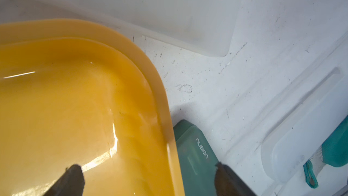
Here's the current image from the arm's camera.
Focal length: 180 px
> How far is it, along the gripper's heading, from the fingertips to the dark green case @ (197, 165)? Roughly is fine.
6 centimeters
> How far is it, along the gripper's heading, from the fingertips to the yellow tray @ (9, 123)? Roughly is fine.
4 centimeters
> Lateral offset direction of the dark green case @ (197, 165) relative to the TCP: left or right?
Right
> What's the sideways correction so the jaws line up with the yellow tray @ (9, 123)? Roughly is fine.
11 centimeters to the left
